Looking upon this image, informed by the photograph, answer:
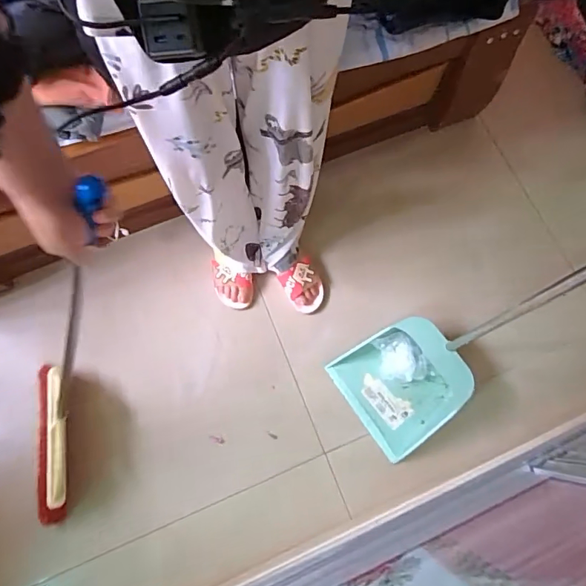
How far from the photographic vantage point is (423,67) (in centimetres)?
119.1

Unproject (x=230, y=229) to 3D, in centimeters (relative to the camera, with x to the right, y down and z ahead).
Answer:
(-13.7, -14.3, 103.5)

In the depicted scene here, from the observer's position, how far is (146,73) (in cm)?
57.6

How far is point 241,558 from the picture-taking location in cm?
110.9

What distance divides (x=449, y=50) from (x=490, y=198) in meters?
0.450

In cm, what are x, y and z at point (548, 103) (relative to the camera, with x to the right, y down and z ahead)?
(89.1, -66.3, 158.2)

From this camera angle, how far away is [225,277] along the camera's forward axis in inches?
46.16

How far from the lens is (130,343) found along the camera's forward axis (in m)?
1.136

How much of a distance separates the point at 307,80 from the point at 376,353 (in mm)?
695

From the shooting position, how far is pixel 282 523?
3.567 feet

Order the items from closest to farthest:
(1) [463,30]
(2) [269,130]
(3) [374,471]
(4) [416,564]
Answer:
(2) [269,130], (4) [416,564], (1) [463,30], (3) [374,471]

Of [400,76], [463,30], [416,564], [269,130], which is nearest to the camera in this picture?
[269,130]

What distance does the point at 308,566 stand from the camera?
3.131ft

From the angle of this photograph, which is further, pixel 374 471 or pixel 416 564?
pixel 374 471

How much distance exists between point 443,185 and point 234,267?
2.280ft

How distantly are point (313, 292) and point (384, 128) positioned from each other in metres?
0.533

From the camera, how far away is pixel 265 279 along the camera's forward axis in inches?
48.03

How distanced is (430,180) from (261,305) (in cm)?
65.5

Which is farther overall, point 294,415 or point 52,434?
point 294,415

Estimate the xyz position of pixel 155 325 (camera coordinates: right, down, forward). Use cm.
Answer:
(-33.3, 7.5, 116.2)

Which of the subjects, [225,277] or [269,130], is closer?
[269,130]

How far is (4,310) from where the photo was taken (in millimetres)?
1155

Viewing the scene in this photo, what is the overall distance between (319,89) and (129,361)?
0.774 meters
